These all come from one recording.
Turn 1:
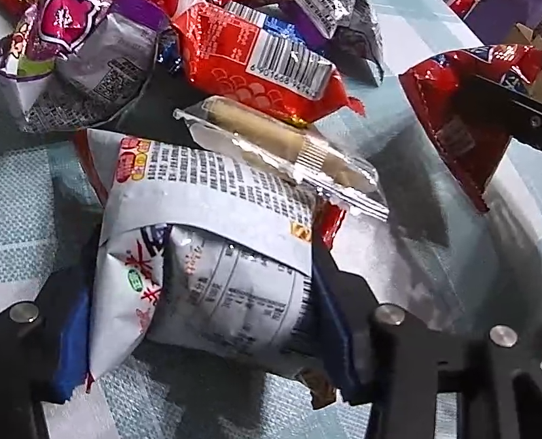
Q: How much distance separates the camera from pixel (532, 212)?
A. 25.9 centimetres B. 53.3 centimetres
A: A
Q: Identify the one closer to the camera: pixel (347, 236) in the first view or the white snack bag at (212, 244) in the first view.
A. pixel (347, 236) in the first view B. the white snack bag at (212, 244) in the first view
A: B
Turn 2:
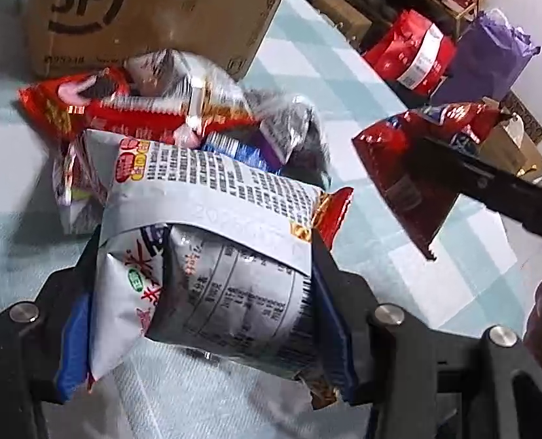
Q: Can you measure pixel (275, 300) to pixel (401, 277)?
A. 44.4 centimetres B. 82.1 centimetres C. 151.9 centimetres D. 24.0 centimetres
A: D
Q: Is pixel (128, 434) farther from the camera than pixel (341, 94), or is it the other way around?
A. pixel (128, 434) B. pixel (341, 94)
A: B
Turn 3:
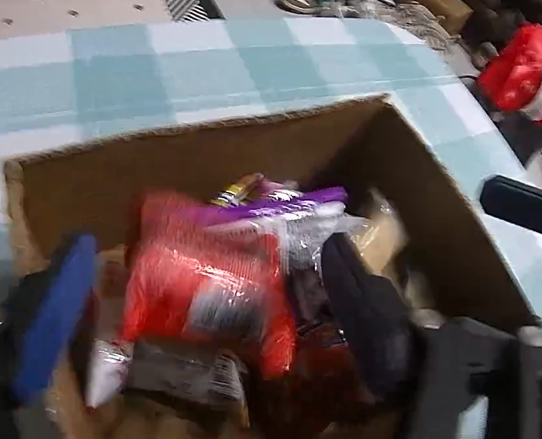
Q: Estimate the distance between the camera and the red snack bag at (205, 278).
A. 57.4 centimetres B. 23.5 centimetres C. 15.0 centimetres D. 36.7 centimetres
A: C
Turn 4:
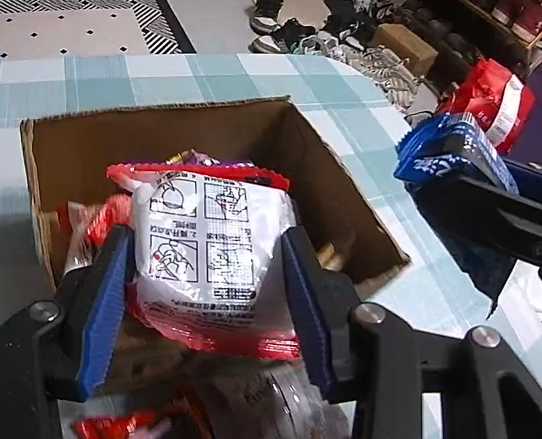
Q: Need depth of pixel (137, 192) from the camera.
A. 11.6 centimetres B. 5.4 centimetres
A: A
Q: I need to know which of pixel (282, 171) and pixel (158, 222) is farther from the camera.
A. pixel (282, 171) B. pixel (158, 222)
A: A
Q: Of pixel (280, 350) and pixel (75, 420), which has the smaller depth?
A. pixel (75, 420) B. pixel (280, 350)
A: B
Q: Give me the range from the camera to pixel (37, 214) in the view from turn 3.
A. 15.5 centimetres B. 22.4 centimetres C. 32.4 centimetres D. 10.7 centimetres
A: A
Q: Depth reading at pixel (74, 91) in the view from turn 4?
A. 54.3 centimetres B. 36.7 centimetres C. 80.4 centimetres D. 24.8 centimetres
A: B
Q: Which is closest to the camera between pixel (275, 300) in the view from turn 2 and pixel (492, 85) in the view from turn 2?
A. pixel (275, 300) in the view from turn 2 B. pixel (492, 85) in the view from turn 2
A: A
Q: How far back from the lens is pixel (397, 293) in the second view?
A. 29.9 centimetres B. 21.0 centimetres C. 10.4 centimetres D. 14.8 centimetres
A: A
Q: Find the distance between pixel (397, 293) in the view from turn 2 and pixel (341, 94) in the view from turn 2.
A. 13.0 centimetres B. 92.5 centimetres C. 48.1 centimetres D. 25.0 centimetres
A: D
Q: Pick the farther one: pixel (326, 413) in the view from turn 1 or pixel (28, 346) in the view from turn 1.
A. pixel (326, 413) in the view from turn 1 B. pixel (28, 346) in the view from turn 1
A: A
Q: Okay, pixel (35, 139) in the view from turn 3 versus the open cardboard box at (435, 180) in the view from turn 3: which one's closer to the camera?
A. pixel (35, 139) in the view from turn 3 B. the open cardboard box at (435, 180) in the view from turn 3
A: B
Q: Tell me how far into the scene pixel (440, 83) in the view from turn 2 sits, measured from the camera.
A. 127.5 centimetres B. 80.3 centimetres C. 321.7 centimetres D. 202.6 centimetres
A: A
